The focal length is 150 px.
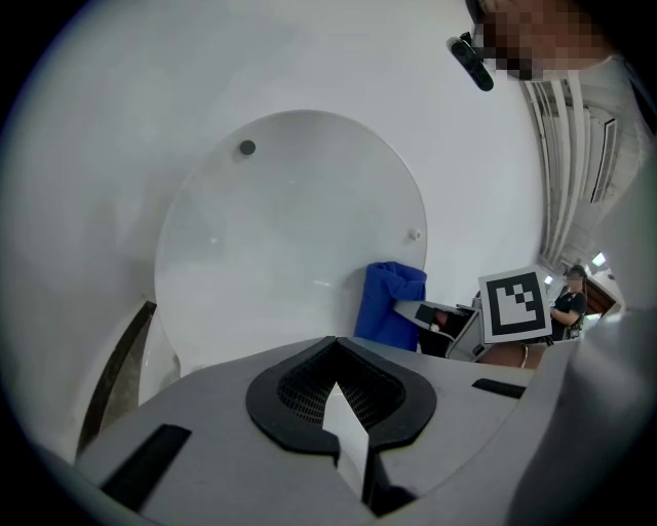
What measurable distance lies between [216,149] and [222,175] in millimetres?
28

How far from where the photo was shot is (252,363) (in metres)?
0.067

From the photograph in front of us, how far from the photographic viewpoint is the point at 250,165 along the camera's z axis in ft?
0.457

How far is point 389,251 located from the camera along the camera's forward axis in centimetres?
23.3

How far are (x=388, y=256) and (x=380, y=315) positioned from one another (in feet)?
0.303

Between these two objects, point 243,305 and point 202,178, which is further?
point 243,305

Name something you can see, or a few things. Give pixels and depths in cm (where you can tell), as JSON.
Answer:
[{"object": "lid", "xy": [276, 237]}, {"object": "cloth", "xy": [388, 303], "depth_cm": 21.5}]

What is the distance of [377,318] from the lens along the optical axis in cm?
22.0

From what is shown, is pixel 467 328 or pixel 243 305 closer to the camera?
pixel 467 328

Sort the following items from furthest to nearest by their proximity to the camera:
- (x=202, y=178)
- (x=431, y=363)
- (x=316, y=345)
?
(x=202, y=178)
(x=316, y=345)
(x=431, y=363)

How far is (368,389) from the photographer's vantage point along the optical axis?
0.070 m

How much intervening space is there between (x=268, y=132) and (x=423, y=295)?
0.281m

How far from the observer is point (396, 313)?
0.210 metres

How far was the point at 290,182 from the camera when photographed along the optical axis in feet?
0.536

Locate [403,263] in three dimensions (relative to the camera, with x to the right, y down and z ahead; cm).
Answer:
(12.1, 0.2, 24.4)

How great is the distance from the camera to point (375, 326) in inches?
8.72

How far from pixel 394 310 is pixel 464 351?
0.107 metres

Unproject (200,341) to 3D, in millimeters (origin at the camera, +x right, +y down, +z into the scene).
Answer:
(-184, 112, 167)
